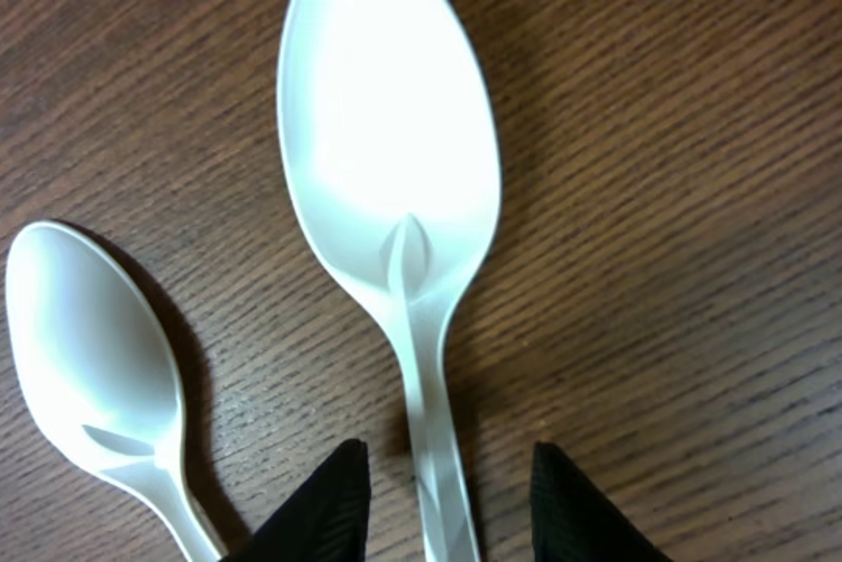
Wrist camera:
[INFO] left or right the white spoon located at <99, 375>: left
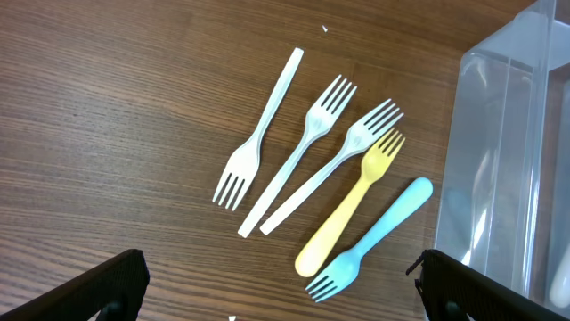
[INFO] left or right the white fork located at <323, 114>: right
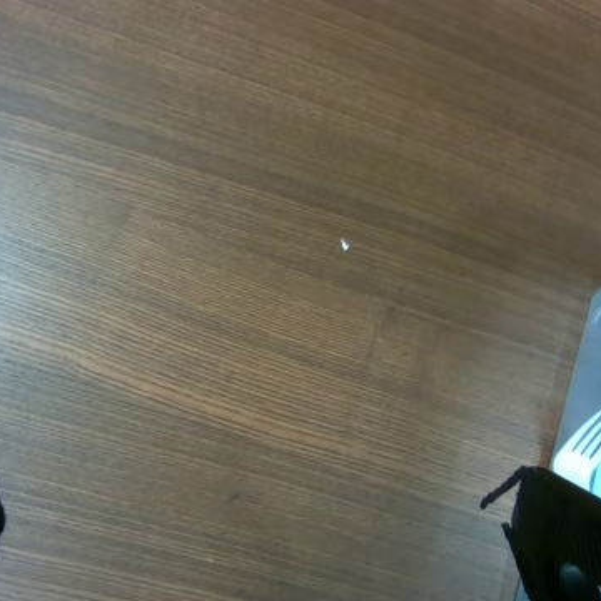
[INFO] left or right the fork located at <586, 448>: right
